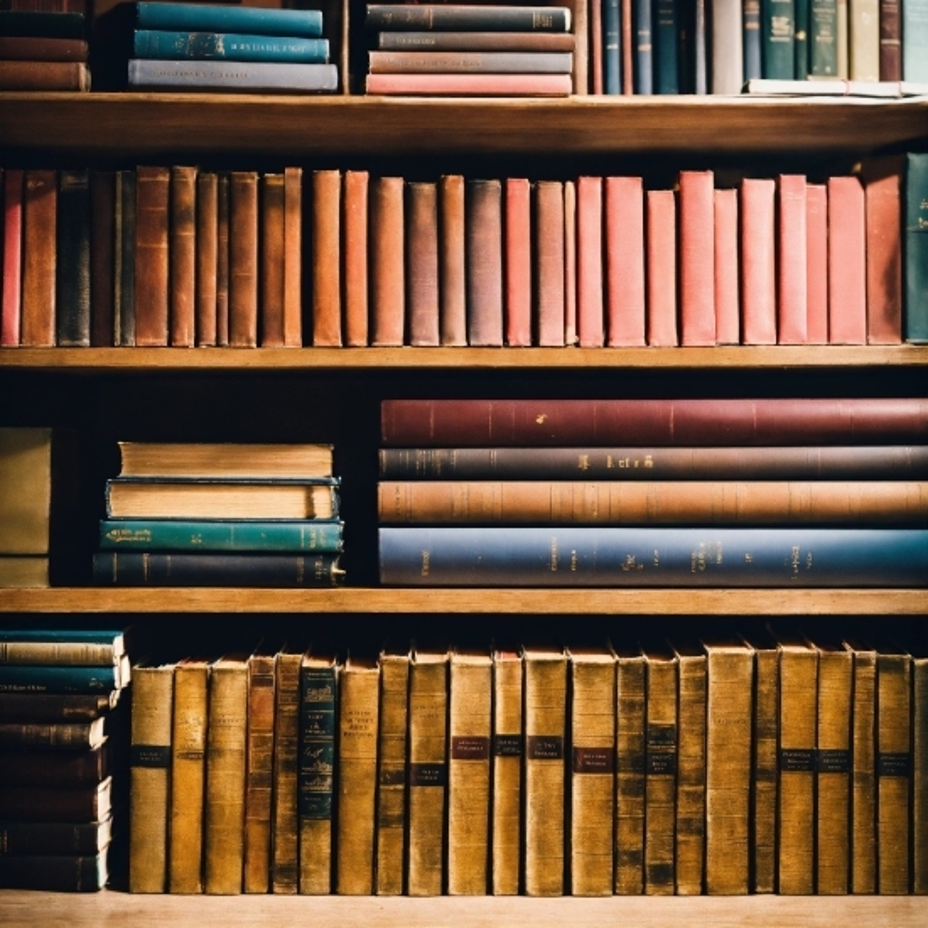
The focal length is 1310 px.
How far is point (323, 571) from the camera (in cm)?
122.0
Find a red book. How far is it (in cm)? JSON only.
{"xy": [884, 248], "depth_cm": 121.1}
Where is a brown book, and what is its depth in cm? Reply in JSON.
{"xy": [427, 771], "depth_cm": 121.1}
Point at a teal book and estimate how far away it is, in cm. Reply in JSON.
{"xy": [220, 535], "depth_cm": 122.2}
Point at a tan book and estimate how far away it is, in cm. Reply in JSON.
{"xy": [797, 765], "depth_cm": 120.8}
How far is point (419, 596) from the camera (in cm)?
120.1
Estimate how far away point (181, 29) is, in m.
1.18
